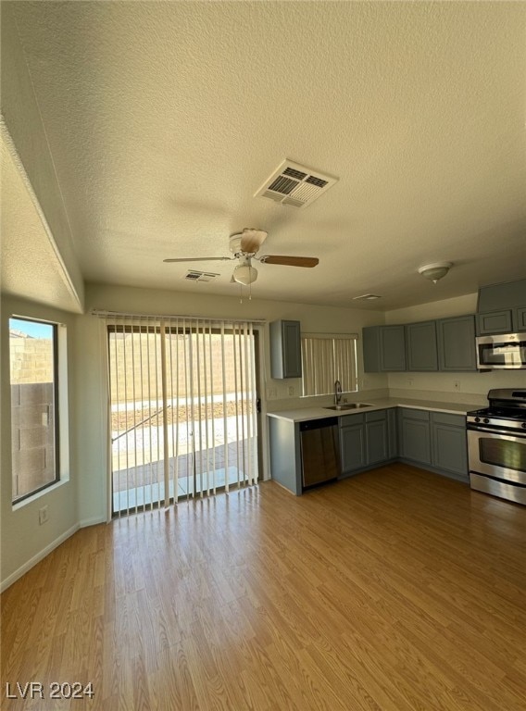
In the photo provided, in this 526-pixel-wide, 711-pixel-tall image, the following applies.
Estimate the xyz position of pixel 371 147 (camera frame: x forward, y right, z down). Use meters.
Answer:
(1.20, 0.47, -0.90)

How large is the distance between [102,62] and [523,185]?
2.02m

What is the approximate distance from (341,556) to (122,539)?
6.62 ft

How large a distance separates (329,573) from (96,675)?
153cm

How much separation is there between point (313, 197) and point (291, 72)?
0.66m

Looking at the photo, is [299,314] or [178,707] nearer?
[178,707]

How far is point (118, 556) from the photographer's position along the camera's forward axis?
7.80 ft

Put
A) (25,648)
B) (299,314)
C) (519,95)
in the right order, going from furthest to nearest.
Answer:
(299,314), (25,648), (519,95)

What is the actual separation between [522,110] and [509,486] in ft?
11.8

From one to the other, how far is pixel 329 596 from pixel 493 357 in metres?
3.25

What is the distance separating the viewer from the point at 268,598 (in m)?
1.91

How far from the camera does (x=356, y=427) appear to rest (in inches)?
156

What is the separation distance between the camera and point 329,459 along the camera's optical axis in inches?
145

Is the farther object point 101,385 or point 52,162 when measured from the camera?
point 101,385

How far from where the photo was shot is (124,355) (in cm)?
303

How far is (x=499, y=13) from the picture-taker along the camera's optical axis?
746mm

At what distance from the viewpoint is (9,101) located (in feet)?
2.15

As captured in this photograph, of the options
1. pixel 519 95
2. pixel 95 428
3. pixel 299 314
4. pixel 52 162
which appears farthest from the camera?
pixel 299 314

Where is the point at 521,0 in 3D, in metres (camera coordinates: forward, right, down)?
(0.72, 0.68, -0.93)

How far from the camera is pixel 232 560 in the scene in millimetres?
2285

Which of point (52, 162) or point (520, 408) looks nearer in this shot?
point (52, 162)

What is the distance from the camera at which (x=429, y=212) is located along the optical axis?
1.76m

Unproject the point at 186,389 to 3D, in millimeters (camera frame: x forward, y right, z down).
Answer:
(3311, -918, 406)
